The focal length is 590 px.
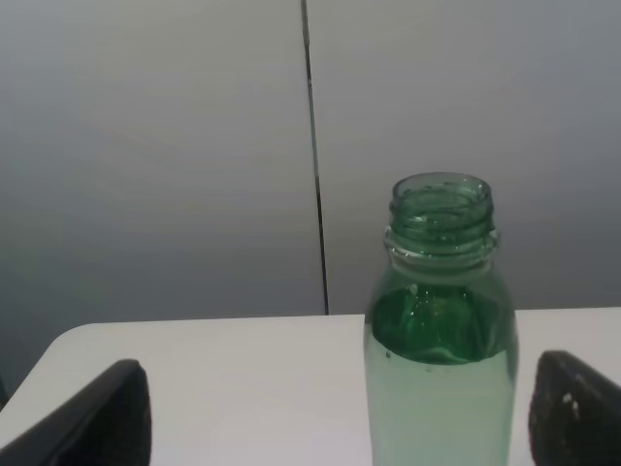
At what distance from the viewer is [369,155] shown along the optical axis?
0.617 m

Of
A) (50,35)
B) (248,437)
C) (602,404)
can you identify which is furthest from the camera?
(50,35)

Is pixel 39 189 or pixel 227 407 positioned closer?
pixel 227 407

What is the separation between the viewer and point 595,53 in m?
0.557

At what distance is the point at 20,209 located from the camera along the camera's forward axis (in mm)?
672

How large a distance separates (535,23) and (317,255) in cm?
32.3

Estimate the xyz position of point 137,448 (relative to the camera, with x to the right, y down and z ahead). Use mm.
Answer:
(-31, 37, 105)

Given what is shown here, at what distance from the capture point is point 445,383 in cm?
24.1

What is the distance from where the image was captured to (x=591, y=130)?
592 mm

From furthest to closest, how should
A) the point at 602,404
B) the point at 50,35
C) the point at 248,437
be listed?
the point at 50,35, the point at 248,437, the point at 602,404

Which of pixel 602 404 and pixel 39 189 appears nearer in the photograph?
pixel 602 404

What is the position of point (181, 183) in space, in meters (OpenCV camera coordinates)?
(-0.146, -0.058, 0.644)

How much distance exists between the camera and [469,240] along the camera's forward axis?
0.226 meters

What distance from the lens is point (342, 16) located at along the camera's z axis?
55.2 centimetres

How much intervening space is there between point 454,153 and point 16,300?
550 millimetres

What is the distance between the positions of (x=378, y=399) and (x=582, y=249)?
1.558 ft

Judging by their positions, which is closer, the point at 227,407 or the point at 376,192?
the point at 227,407

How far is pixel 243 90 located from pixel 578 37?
1.057 ft

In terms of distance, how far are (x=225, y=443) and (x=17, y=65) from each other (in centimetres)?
43.3

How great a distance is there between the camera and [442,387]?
24.2 cm

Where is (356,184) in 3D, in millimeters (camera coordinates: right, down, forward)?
(44, -56, 633)

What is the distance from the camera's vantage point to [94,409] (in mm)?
90

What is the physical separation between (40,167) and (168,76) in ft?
0.601
